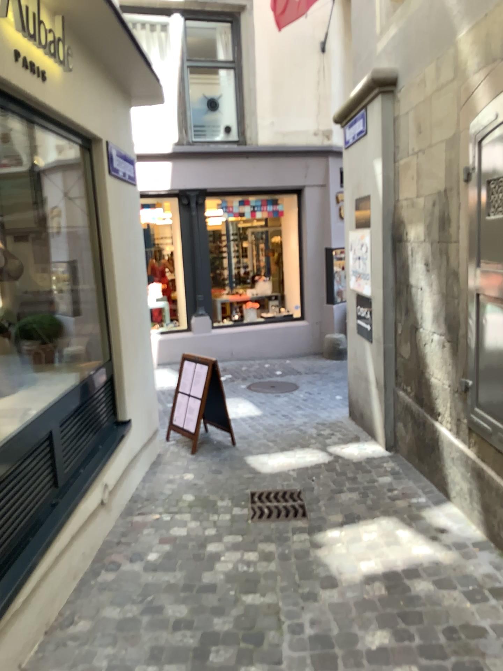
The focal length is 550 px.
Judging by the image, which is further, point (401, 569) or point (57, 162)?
point (57, 162)

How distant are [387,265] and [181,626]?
3.10m

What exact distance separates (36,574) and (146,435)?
224 cm

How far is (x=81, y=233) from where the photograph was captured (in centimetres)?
363

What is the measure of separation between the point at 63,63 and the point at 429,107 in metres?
2.15

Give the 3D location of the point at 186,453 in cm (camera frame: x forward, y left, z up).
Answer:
(486, 59, -105)

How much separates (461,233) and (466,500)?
1.53 metres

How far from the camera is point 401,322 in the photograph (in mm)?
4246

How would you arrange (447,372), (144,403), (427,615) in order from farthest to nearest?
1. (144,403)
2. (447,372)
3. (427,615)

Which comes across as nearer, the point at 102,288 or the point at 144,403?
the point at 102,288

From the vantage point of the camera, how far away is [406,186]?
3.96 m

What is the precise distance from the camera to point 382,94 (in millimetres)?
4301

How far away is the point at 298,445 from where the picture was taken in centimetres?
499

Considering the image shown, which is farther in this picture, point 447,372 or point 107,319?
point 107,319

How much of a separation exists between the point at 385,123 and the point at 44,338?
3003 mm

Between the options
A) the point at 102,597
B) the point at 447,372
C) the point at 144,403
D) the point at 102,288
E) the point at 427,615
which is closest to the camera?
the point at 427,615

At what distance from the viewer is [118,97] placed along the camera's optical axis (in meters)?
3.83

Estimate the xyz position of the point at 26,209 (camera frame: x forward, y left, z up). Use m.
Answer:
(3.66, 1.50, 0.82)

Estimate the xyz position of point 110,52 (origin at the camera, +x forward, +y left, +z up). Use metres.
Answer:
(3.38, 0.87, 1.72)

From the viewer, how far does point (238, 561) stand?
294cm

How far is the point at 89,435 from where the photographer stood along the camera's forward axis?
3209 millimetres

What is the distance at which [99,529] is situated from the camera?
3.13 meters

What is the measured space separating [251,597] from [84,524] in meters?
0.96
